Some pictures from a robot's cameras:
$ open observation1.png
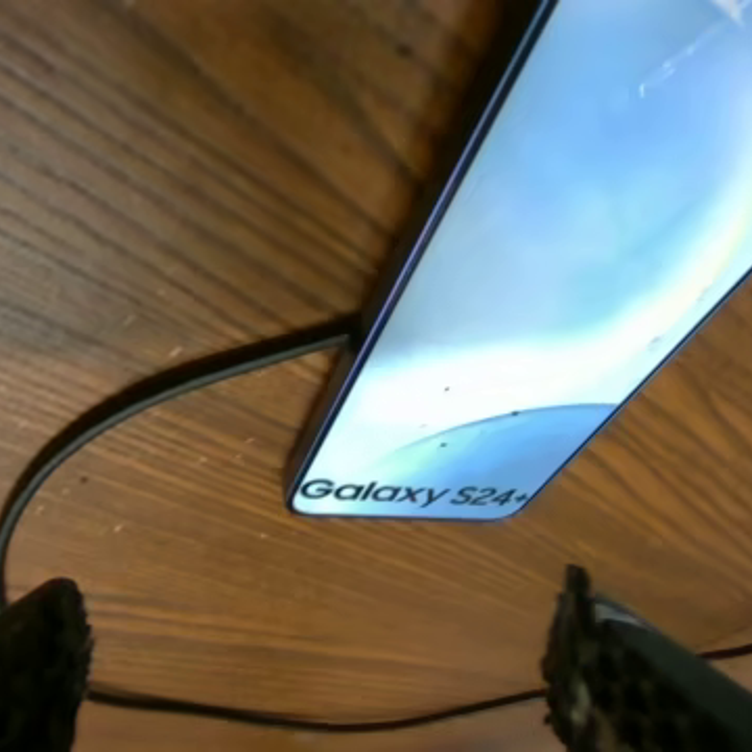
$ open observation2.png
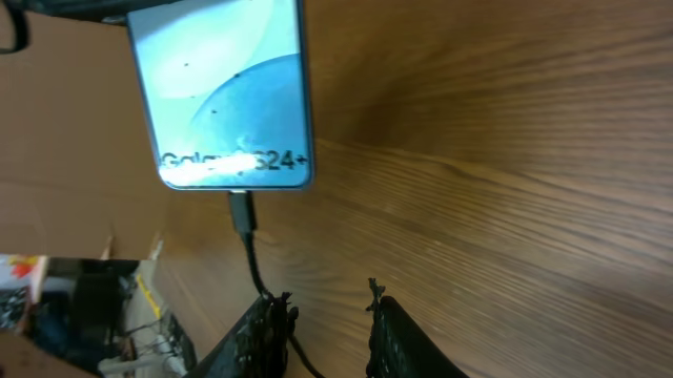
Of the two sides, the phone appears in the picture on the left.
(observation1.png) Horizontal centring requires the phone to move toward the left.
